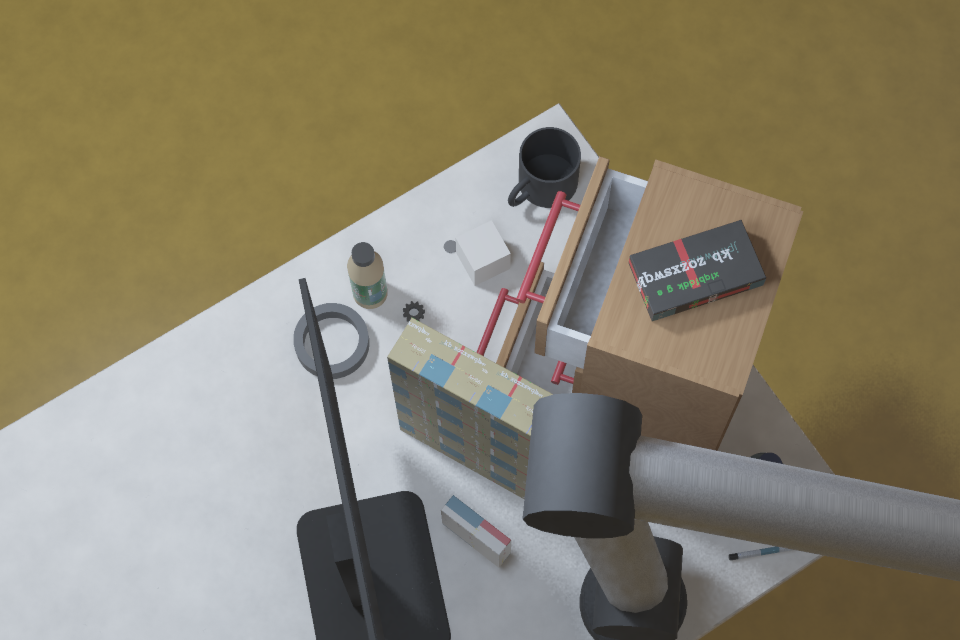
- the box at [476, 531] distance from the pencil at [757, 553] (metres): 0.4
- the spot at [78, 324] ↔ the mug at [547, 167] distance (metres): 1.3
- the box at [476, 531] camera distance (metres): 2.1
